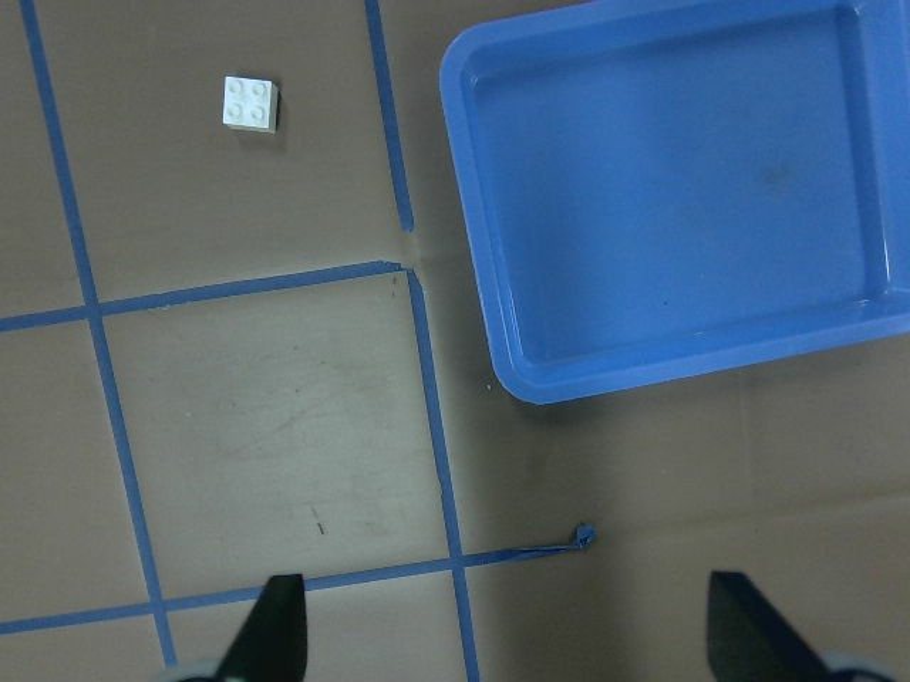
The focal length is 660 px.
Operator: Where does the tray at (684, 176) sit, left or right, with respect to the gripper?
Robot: right
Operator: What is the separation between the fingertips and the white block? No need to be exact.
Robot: 404 mm
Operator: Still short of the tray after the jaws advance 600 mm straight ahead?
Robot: no
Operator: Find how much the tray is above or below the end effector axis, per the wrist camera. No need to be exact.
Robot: up 143 mm
